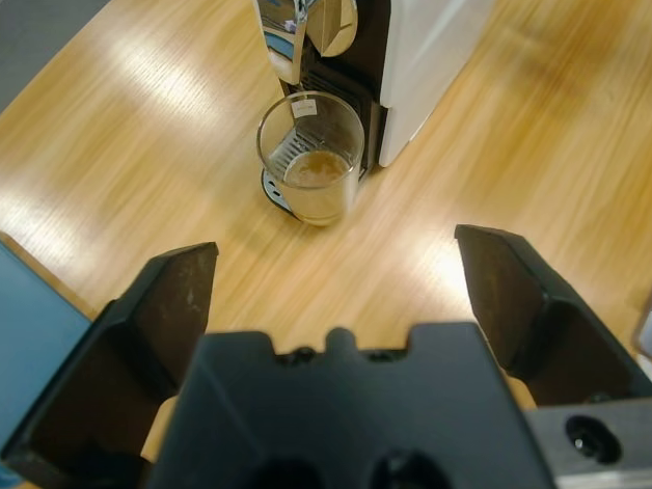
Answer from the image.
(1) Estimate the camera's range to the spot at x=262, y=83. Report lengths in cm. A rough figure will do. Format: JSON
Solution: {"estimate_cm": 35}
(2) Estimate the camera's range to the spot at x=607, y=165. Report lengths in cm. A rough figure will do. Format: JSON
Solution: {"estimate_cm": 31}
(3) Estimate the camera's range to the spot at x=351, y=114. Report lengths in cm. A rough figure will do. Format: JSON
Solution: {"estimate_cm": 22}
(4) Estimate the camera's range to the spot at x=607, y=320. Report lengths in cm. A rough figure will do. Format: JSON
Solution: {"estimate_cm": 27}
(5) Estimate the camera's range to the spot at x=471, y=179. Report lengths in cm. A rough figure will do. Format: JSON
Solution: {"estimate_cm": 31}
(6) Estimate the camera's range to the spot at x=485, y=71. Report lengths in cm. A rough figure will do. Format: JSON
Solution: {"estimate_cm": 34}
